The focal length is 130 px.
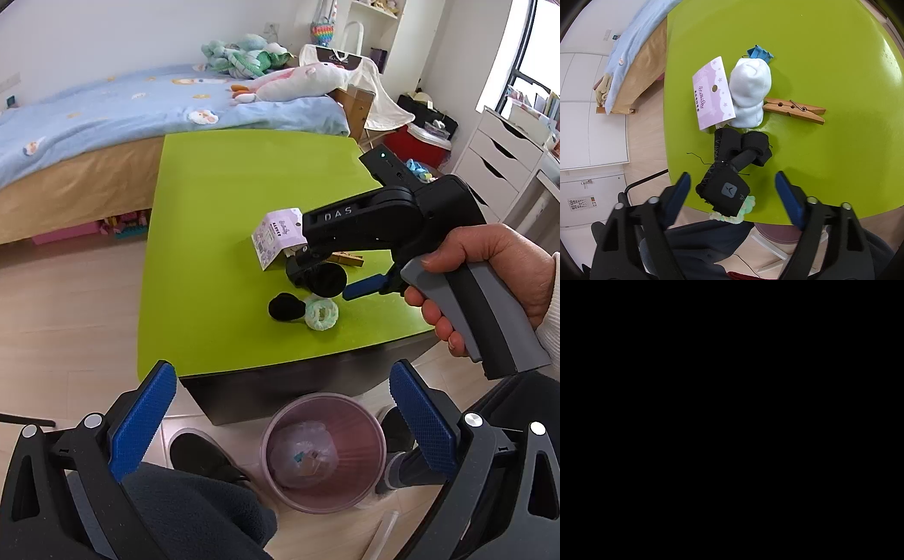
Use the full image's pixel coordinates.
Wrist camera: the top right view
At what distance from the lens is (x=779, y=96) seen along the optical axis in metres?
0.122

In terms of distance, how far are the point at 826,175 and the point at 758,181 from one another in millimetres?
73

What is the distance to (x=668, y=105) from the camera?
220 millimetres

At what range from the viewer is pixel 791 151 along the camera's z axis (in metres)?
0.119

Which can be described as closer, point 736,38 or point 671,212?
point 671,212

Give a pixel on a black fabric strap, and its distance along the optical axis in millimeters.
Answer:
(730,172), 95 millimeters

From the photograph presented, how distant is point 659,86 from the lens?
0.944 metres

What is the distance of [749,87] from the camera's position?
0.310 feet

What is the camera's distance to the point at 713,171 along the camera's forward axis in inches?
3.97

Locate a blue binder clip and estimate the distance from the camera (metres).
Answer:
(760, 53), 0.109 metres

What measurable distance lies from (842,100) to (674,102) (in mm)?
238

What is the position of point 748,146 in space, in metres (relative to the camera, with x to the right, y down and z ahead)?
(0.013, 0.005, 0.109)

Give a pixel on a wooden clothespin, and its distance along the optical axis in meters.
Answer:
[794,109], 0.105 meters

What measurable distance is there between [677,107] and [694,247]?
0.277 meters

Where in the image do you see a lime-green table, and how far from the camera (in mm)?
(829, 53), 88 mm

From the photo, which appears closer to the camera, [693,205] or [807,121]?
[807,121]

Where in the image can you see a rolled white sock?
(749,90)

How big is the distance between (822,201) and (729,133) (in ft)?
0.383

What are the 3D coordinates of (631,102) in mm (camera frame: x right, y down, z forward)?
(-946, -352, 946)

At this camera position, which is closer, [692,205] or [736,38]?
[736,38]

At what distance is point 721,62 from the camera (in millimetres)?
107

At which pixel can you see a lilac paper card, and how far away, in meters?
(714, 92), 0.112 meters

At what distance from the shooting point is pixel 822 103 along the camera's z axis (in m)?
0.100
